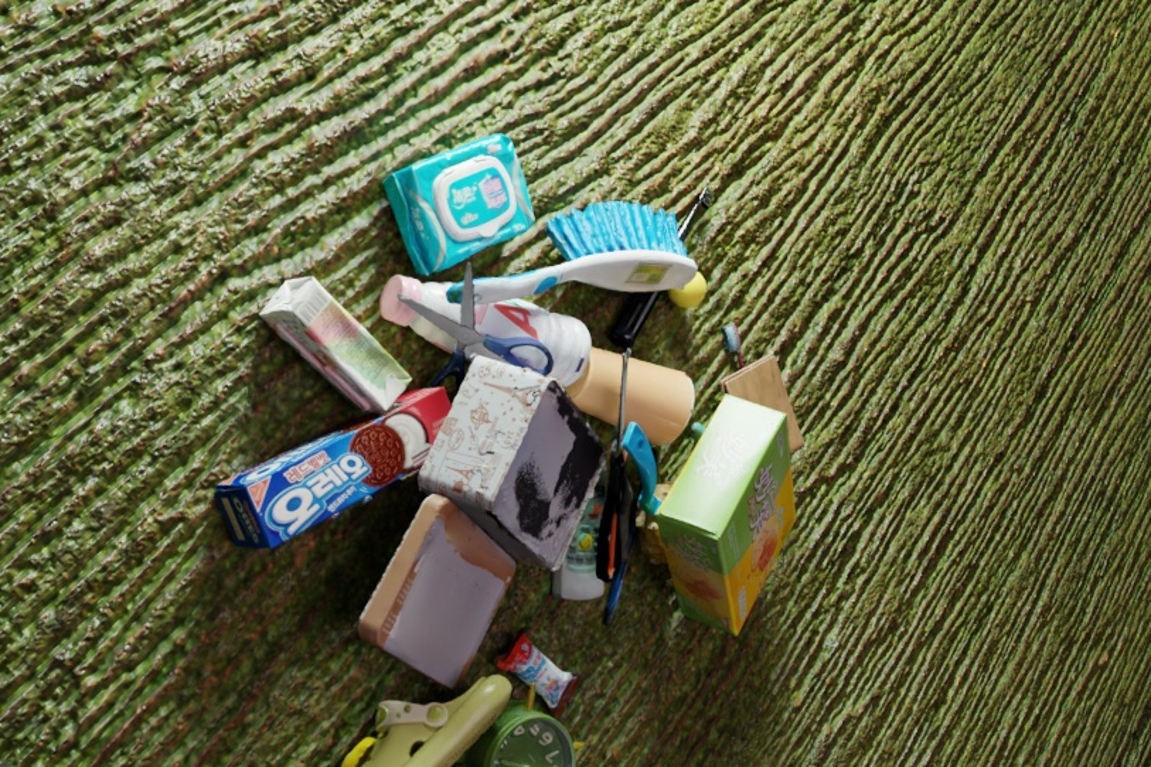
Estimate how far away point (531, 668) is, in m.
1.22
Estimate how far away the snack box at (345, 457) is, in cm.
107.1
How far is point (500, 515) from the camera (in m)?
1.08
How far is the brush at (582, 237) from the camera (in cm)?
120.1
